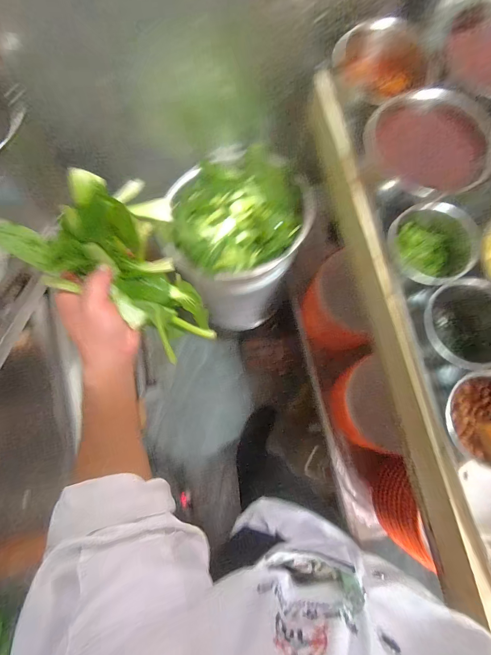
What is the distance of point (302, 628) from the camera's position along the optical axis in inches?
7.95

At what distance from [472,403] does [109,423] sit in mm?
435

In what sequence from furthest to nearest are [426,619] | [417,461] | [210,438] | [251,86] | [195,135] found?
[210,438] → [195,135] → [251,86] → [417,461] → [426,619]

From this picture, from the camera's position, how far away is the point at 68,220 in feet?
0.877

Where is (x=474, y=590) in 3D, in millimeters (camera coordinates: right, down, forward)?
(262, 302, 327)

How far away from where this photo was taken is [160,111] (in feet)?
2.050

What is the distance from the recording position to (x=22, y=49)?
473 mm

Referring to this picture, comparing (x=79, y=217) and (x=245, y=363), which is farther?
(x=245, y=363)

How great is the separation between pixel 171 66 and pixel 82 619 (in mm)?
773

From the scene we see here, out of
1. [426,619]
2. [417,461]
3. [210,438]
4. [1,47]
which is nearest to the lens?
[426,619]

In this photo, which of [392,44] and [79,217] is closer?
[79,217]

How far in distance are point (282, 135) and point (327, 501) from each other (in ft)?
3.162

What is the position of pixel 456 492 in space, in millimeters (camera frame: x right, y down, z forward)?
(250, 197, 343)

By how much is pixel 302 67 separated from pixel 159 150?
0.334m

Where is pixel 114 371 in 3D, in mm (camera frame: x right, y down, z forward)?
(-134, 46, 301)

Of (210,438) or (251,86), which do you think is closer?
(251,86)

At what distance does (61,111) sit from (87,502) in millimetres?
657

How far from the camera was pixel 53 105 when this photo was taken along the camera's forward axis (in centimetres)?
54.9

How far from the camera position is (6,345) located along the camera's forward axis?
46.7 centimetres

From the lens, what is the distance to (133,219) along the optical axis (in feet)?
0.854

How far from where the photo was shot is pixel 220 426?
4.033 feet

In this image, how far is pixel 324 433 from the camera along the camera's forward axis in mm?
820

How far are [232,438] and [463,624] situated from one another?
3.351 feet
